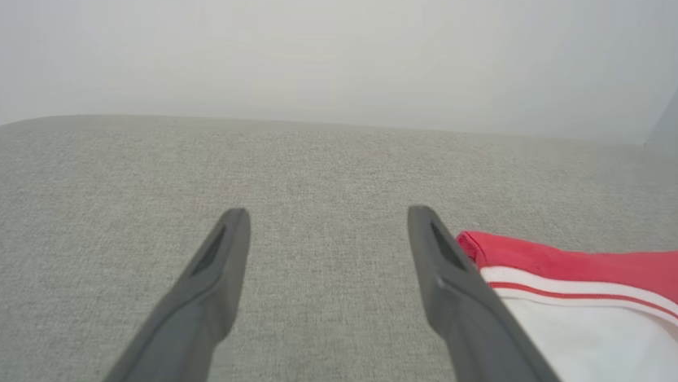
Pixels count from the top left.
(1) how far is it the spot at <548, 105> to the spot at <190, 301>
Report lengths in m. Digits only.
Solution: 0.722
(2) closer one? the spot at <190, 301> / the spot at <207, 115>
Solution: spot at <190, 301>
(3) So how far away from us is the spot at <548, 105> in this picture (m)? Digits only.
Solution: 0.665
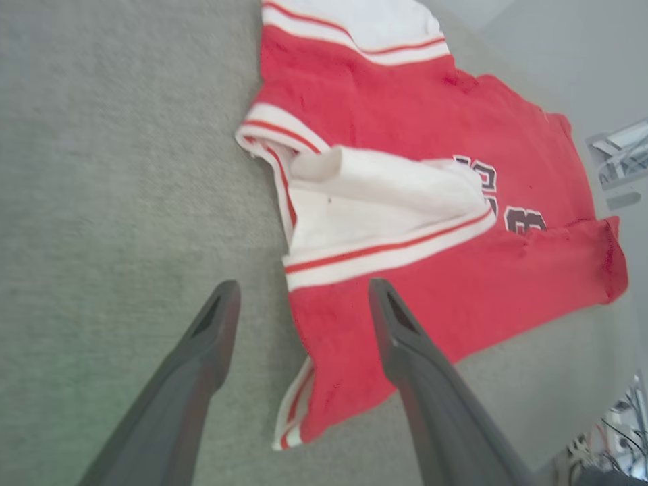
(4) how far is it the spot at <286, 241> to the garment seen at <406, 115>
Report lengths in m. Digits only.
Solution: 0.136
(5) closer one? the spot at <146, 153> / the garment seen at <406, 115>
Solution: spot at <146, 153>
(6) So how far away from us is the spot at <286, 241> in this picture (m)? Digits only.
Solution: 0.156
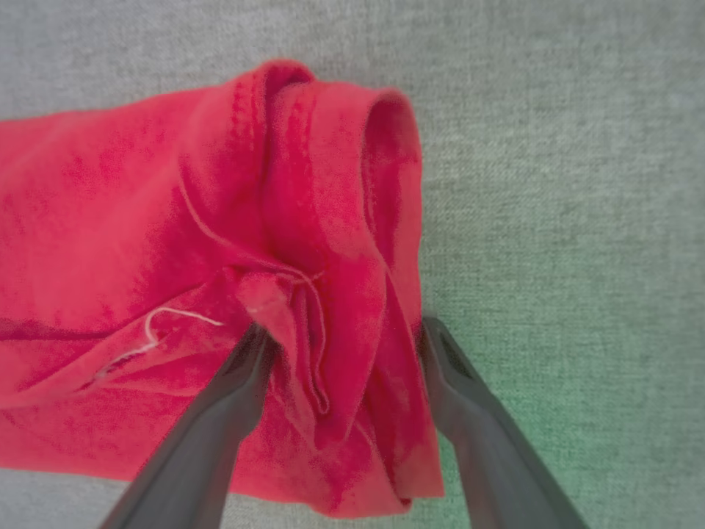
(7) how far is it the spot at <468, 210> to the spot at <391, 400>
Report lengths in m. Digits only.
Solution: 0.053
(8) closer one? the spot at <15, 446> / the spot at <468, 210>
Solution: spot at <468, 210>
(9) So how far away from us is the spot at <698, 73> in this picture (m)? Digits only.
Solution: 0.081
